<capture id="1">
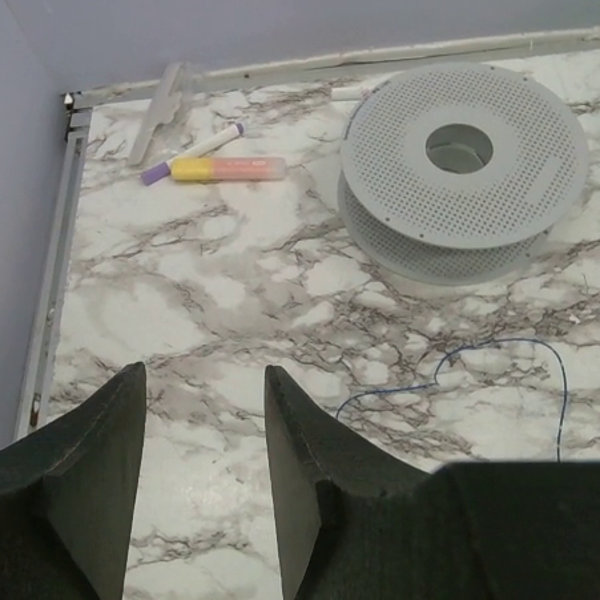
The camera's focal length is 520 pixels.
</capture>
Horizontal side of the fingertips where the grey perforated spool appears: right
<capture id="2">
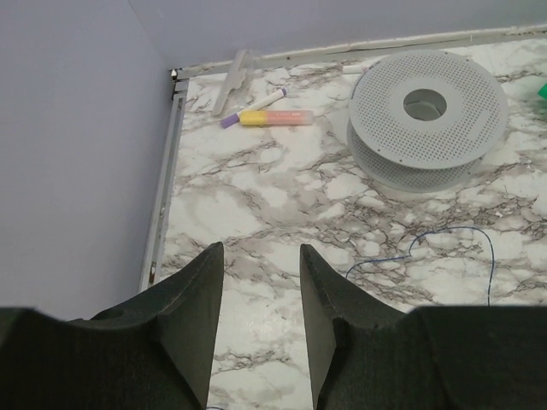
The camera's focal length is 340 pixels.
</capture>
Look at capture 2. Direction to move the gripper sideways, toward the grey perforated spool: right.
